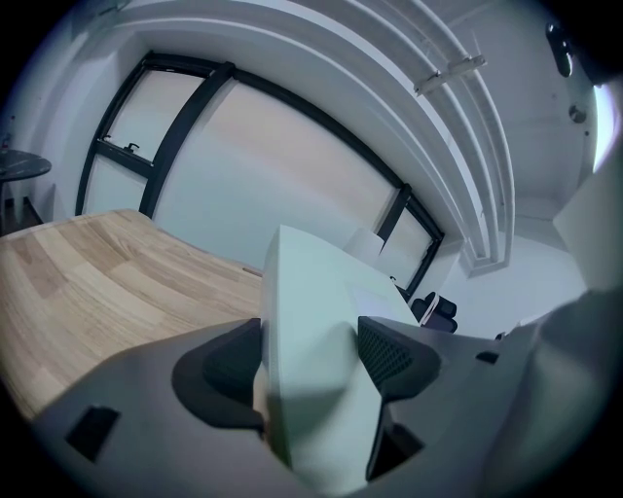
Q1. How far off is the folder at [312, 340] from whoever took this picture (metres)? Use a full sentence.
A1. Looking through the camera, the folder at [312, 340] is about 0.08 m away.

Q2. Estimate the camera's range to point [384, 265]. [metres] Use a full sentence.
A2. In this image, the depth of point [384, 265] is roughly 1.25 m.

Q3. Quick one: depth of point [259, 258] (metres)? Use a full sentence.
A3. The camera is separated from point [259, 258] by 0.94 m.

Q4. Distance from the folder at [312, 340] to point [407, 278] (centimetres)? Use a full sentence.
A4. The straight-line distance between point [407, 278] and the folder at [312, 340] is 171 cm.

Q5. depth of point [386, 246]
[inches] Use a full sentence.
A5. Seen from the camera, point [386, 246] lies at a depth of 47 in.

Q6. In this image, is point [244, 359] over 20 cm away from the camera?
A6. nope

